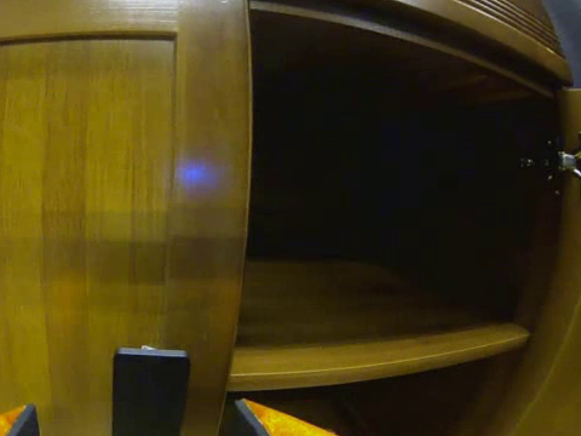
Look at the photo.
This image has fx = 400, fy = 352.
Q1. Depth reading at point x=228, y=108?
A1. 163 mm

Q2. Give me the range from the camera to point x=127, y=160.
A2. 150 mm

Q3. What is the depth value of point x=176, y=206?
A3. 161 mm

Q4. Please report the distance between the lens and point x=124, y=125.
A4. 146 mm

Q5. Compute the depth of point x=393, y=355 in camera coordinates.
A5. 225 mm

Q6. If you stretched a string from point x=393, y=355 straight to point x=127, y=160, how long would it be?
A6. 198 mm

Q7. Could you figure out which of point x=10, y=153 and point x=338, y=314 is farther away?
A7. point x=338, y=314

